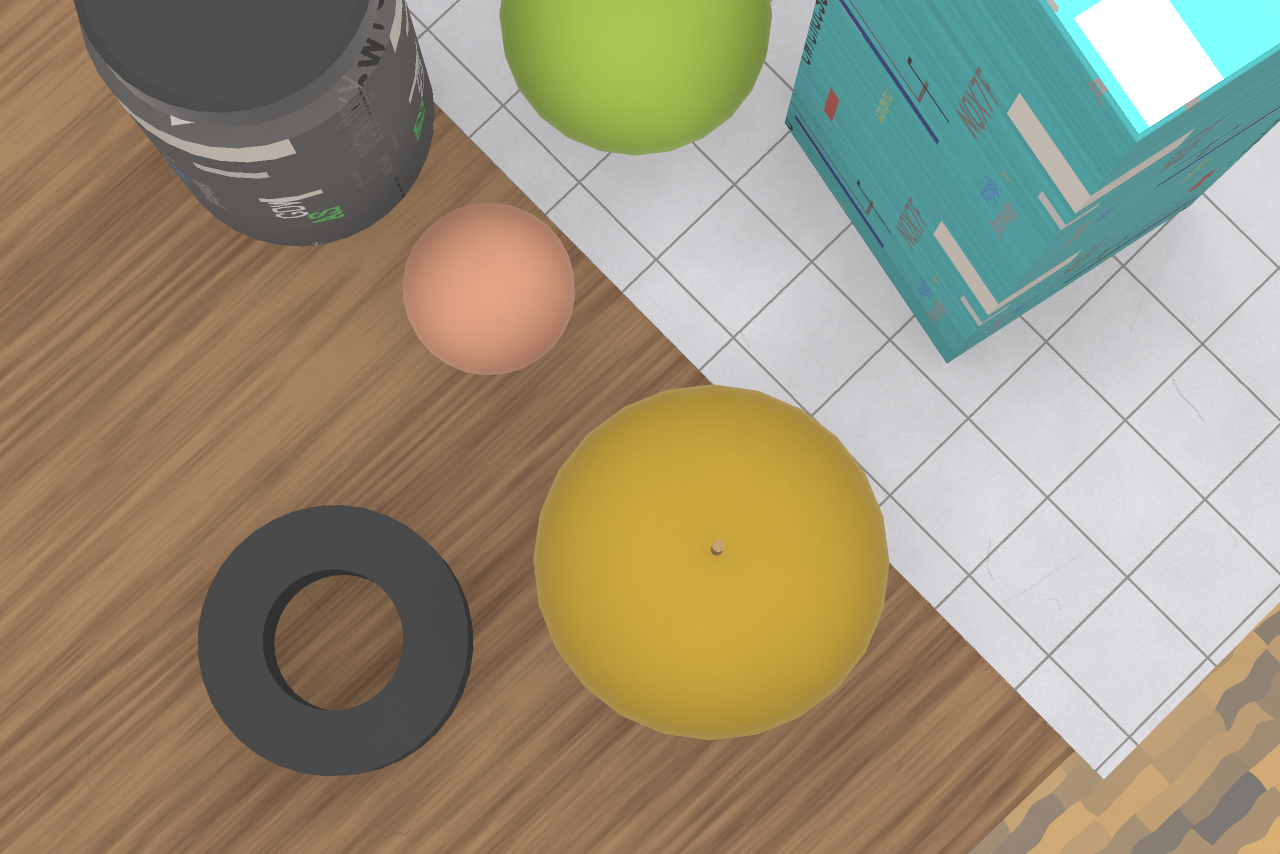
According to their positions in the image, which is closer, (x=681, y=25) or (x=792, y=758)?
(x=681, y=25)

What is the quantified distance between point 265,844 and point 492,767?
0.182 ft

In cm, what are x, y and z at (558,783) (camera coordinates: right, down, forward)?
(-1.9, 8.3, 57.1)

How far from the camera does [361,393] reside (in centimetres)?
58.2

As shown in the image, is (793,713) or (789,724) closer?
(793,713)

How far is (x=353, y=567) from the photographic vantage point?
0.558 metres

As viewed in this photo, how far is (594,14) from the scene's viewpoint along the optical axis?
535 millimetres

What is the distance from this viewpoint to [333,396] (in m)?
0.582

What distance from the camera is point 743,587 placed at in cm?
50.5

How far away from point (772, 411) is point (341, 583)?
0.387ft

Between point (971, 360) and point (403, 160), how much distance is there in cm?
14.3

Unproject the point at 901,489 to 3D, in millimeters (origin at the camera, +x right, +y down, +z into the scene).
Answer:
(62, 15, 579)

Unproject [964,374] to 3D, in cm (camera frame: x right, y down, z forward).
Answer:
(7.7, -1.3, 58.3)

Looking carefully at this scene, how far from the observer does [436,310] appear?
1.803 feet

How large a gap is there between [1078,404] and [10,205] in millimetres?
260

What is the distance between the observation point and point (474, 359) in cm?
55.5

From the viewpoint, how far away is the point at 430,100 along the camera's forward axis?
57.2 centimetres

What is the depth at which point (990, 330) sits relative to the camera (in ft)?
1.857

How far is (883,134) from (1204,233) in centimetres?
11.9

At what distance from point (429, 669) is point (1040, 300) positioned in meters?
0.167
